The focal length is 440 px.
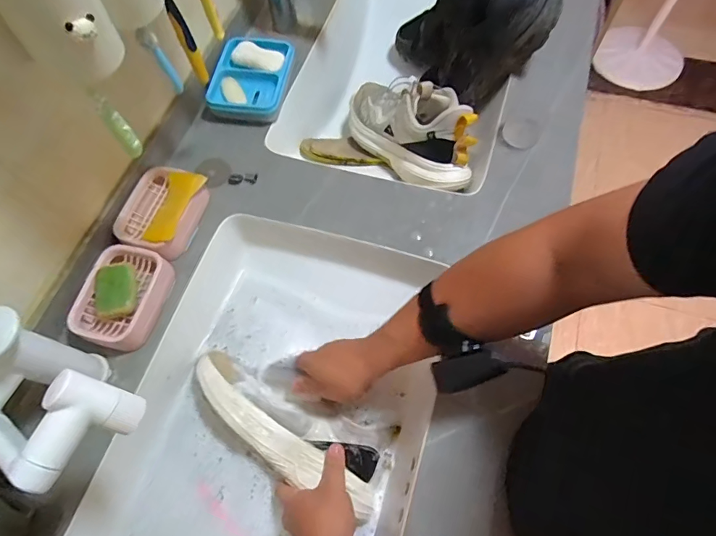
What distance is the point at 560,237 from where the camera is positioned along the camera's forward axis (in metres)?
0.364

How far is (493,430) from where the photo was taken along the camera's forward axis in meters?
0.492

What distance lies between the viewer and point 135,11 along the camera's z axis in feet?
1.324

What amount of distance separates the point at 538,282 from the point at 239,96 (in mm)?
549

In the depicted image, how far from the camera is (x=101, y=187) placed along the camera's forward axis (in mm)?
580

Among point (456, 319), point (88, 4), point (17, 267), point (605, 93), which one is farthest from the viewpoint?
point (605, 93)

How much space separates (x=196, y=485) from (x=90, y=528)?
0.115 metres

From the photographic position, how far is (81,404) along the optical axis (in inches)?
12.91

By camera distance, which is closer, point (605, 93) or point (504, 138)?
point (504, 138)

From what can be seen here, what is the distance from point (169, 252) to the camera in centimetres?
58.3

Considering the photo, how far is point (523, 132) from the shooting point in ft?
2.123

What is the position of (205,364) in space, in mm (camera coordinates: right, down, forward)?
(-204, 130, 592)

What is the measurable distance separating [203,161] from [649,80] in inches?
78.86

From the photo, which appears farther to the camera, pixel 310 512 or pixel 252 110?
pixel 252 110

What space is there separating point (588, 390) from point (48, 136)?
647mm

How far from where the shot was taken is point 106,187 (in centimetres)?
58.7

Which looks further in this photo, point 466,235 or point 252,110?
point 252,110

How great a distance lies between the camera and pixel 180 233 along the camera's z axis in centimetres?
59.0

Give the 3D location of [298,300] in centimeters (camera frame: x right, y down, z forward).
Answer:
(-8.9, 4.8, 65.8)

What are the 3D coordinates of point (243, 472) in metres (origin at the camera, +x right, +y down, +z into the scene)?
(-0.145, 0.258, 0.555)

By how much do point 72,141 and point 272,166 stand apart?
250mm

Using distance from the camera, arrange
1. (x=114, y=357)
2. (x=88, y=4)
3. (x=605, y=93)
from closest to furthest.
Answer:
(x=88, y=4) → (x=114, y=357) → (x=605, y=93)

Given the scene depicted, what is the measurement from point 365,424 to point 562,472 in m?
0.234
